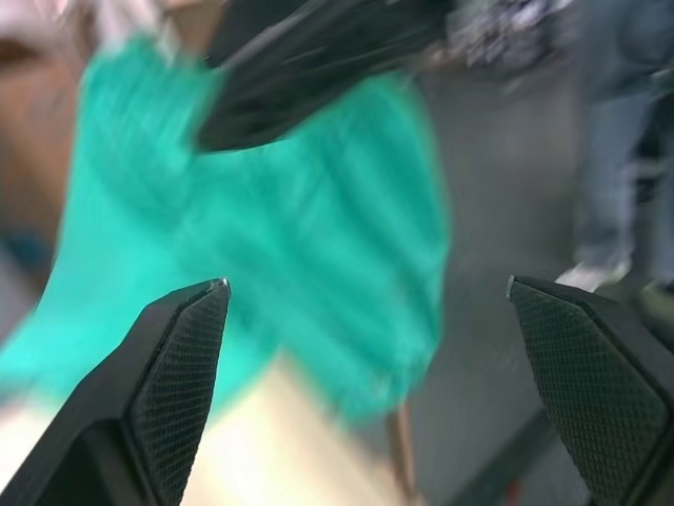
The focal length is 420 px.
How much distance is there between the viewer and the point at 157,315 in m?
0.076

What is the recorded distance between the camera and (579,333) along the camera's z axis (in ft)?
0.252

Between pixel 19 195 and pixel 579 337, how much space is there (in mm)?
982

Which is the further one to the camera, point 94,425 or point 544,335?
point 544,335

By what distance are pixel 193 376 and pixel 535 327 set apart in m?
0.075

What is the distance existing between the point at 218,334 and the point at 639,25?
3.639ft

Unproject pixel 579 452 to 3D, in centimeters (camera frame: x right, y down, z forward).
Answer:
(4.6, 3.7, 7.8)

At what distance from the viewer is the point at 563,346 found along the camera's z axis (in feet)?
0.271

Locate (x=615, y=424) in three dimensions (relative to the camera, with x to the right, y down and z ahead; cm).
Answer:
(4.5, 2.8, 6.7)

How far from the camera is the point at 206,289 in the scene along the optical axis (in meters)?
0.093

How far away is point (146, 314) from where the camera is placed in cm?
7.7

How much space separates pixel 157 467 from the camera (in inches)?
2.52

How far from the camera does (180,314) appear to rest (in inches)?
3.01

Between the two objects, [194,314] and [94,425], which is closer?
[94,425]

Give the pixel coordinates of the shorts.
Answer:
(283, 244)

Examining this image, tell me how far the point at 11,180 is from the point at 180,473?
95.1 centimetres

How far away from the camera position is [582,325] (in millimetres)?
76
